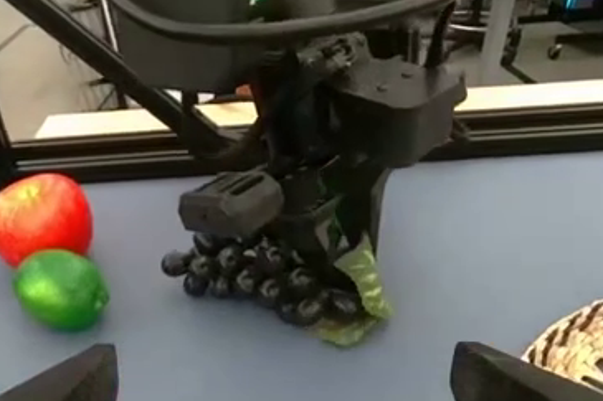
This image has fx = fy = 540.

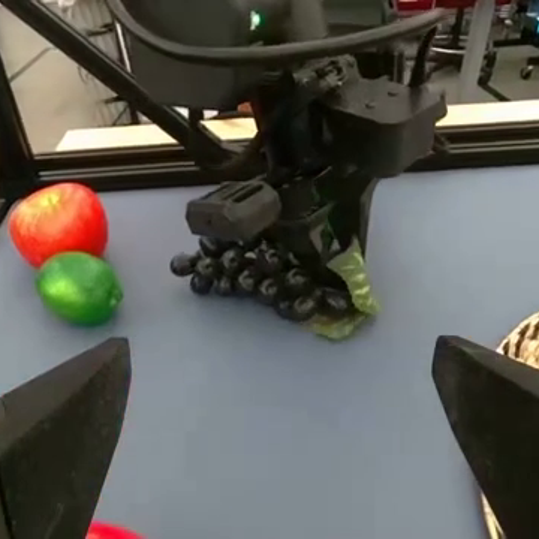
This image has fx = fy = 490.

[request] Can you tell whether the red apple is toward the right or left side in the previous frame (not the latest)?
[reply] Left
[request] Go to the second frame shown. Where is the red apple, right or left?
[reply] Left
